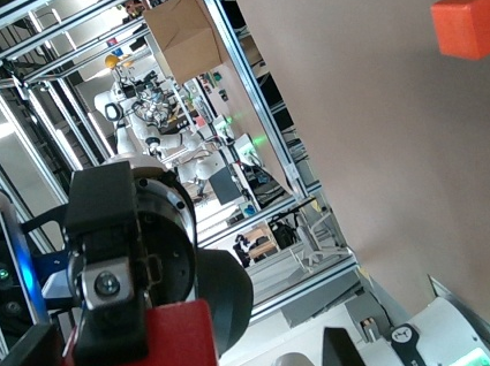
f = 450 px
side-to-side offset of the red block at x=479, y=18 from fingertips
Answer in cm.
right 22.5

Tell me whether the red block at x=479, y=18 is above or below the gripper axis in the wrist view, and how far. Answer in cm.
up 16.4

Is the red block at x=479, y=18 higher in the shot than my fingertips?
yes

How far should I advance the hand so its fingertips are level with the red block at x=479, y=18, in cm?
22.3

